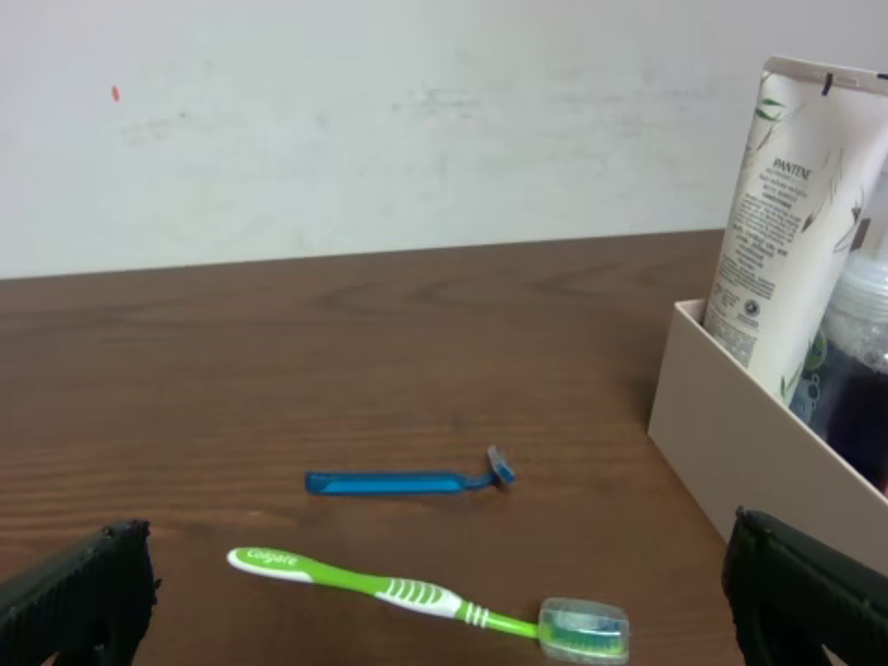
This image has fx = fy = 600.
- Give me the longest visible dimension of the tube.
- 5.0 in
